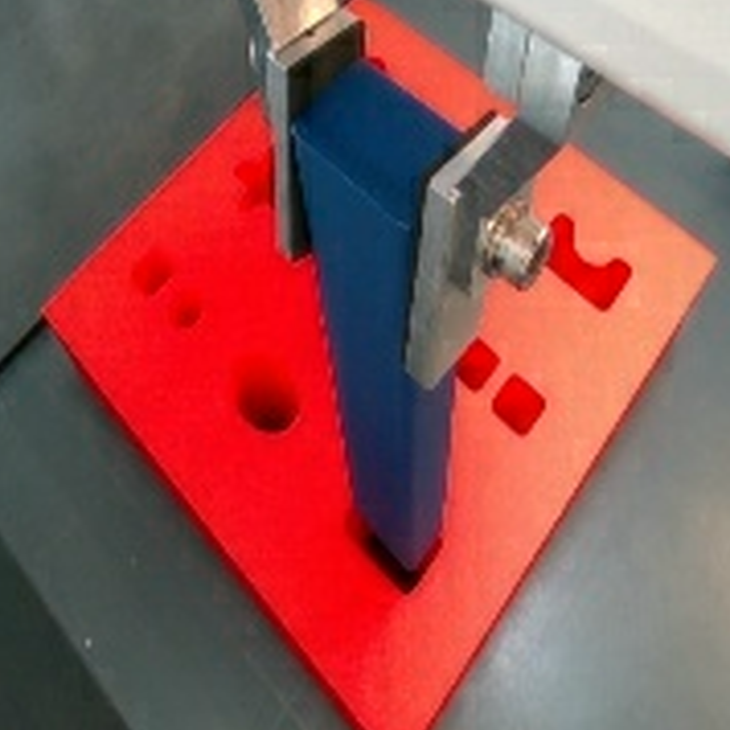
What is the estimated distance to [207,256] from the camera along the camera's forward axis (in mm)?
312

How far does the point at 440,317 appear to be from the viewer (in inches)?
5.07

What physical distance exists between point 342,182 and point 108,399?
19.3 centimetres

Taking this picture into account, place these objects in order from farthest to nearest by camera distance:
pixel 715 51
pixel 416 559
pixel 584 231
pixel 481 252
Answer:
pixel 584 231 → pixel 416 559 → pixel 481 252 → pixel 715 51

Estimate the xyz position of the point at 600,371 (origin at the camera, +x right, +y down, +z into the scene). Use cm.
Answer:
(10.2, 0.2, 28.3)

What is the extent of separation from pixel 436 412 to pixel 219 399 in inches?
5.25

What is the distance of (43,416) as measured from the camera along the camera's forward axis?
1.097 ft

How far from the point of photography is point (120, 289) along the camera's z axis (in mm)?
305

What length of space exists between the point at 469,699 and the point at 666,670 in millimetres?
87

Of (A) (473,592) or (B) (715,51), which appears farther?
(A) (473,592)

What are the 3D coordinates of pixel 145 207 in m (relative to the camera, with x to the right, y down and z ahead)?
(-0.112, -0.060, 0.325)

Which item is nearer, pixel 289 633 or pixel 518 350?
pixel 289 633

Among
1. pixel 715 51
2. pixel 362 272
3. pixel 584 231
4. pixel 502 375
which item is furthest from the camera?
pixel 584 231

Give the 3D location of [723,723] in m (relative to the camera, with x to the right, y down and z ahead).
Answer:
(0.152, 0.114, 0.272)

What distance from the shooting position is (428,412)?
0.567 ft

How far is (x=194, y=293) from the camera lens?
1.002 ft

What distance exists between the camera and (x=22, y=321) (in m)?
0.346

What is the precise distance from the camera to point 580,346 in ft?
0.945

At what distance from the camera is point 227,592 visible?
0.296 m

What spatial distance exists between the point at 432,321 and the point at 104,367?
20.7 cm

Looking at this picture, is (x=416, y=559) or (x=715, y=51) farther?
(x=416, y=559)

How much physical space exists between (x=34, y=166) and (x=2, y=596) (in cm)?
17.7

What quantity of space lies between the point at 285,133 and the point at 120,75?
10.96 inches
